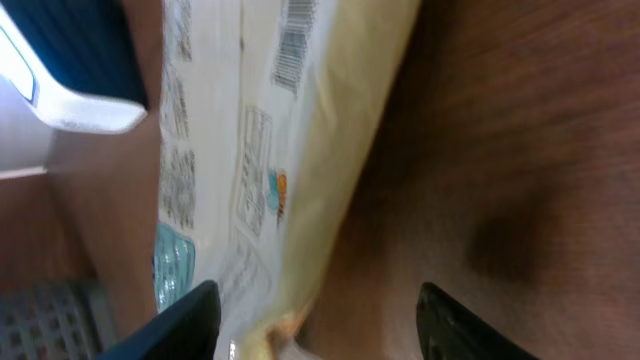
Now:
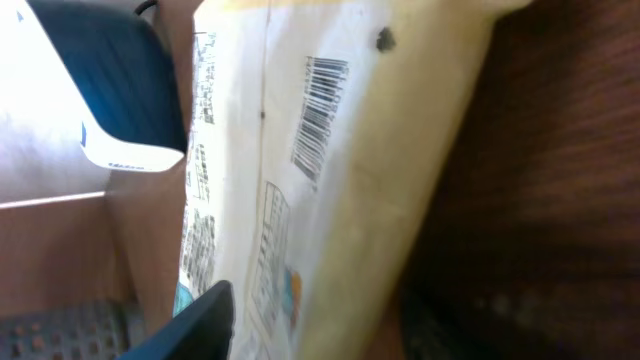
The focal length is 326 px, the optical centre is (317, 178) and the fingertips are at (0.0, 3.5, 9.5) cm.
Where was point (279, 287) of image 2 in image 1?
[264, 192]
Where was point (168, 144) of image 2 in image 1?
[129, 96]
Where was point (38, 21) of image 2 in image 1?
out of view
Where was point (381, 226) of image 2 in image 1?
[351, 116]
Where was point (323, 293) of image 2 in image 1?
[306, 178]
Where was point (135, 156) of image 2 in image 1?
[91, 112]
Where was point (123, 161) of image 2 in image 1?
[77, 118]
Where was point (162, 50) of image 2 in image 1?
[113, 2]
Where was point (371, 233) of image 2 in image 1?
[343, 122]
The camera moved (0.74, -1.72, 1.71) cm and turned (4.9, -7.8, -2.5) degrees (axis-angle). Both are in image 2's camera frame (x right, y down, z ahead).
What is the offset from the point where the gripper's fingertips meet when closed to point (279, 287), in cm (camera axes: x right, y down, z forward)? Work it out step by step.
In image 1: (264, 192)
Lens distortion: small
With the camera's turn undone = (264, 192) rotated by (-4.9, 7.8, 2.5) degrees = (307, 218)
Parallax in y = 218 - 287 = -69 px
Pixels from centre = 218 - 178 = 40 px
Depth = (focal length * move down - pixels from centre * move ahead) / parallax = (326 * (-1.72) - 40 * 1.71) / (-69) = (-560.72 - 68.4) / (-69) = -629.12 / (-69) = 9.1 cm
Right of the camera = (x - centre x) * depth / focal length = (279 - 317) * 9.1 / 326 = -1.1 cm
Down from the camera = (y - centre y) * depth / focal length = (287 - 178) * 9.1 / 326 = 3.0 cm
Offset = (right, down, depth) - fingertips = (-1.1, 3.0, 9.1) - (0.0, 3.5, 9.5) = (-1.1, -0.5, -0.4) cm
Is that point where the fingertips would close? yes
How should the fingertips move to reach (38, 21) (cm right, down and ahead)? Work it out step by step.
In image 1: out of view, so can't triangulate
Depth ~ 19.8 cm
Right of the camera ~ -17.1 cm
Down from the camera ~ -9.7 cm
Offset = (right, down, depth) - fingertips = (-17.1, -9.7, 19.8) - (0.0, 3.5, 9.5) = (-17.1, -13.2, 10.3) cm
Is that point where the fingertips would close? no
